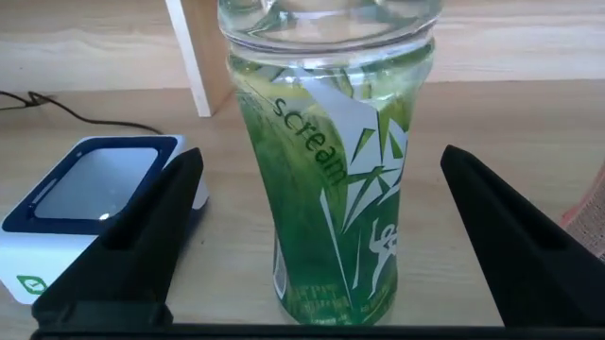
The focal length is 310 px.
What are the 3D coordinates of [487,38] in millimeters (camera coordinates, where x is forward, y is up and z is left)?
(401, 173, -247)

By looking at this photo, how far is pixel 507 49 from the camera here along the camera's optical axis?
0.41m

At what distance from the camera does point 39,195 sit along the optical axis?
185mm

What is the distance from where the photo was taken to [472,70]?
42.6 cm

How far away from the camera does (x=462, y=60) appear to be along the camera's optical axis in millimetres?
420

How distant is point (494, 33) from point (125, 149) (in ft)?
1.47

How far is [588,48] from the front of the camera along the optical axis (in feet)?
1.29

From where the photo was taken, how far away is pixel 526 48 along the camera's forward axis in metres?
0.40

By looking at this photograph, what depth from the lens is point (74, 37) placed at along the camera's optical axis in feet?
1.54

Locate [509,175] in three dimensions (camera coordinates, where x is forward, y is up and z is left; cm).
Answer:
(28.1, -0.5, -19.3)

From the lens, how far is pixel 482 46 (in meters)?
0.41

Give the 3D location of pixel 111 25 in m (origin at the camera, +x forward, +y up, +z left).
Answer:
(0.451, 0.214, 0.280)

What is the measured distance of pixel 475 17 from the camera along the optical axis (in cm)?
38.8
